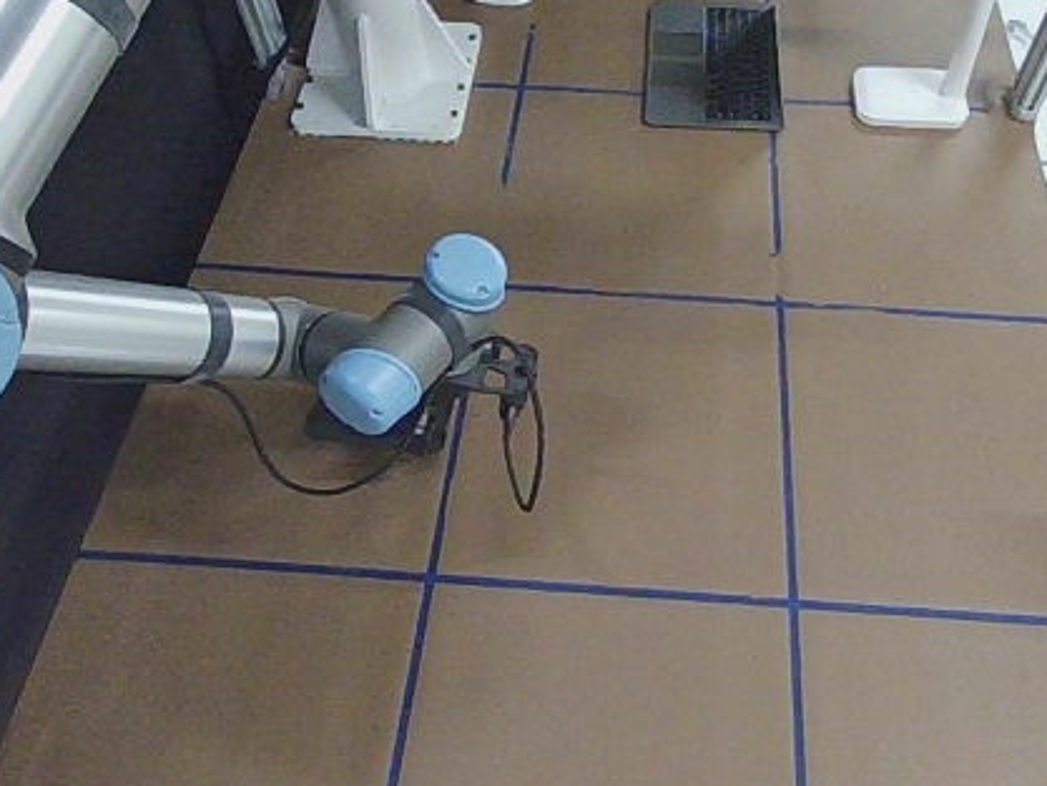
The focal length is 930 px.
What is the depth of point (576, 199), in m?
1.346
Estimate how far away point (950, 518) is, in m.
1.064
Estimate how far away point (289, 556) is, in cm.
103.7
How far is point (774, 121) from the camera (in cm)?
143.6
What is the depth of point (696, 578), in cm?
102.2
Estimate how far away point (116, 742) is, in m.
0.929
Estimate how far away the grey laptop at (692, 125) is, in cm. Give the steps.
Physical size: about 14.5 cm
Opposite edges: (646, 124), (739, 126)
Apparent size = sqrt((739 - 646)^2 + (126 - 124)^2) = 93 px
Distance from the camera = focal length * physical size / apparent size = 930 * 14.5 / 93 = 145.0 cm
